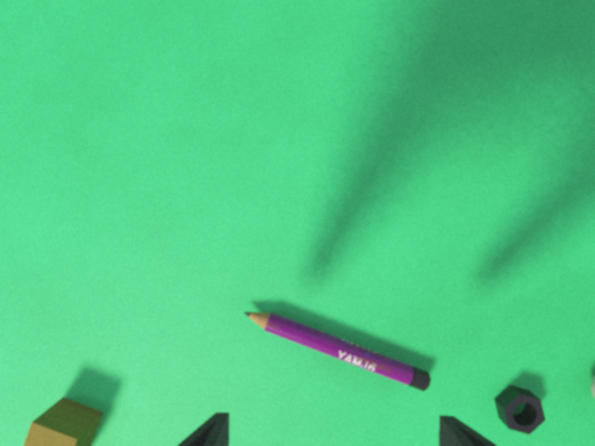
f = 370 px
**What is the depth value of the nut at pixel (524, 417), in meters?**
~0.163 metres

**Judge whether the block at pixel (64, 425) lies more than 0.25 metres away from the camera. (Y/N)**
N

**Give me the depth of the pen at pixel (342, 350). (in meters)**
~0.157 metres

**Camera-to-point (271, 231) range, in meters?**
~0.164 metres

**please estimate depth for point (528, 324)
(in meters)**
~0.164 metres

